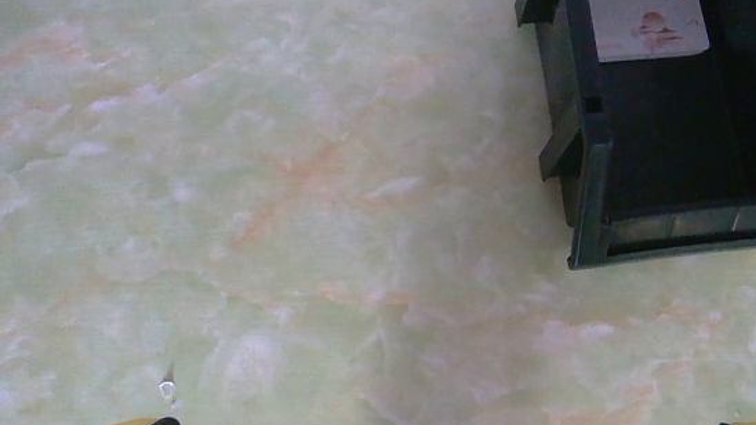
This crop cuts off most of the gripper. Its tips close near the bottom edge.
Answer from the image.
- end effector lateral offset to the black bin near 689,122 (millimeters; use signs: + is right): +128
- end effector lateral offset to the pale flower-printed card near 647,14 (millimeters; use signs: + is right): +109
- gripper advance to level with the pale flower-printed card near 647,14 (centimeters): 25.8
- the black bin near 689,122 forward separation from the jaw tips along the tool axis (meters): 0.219
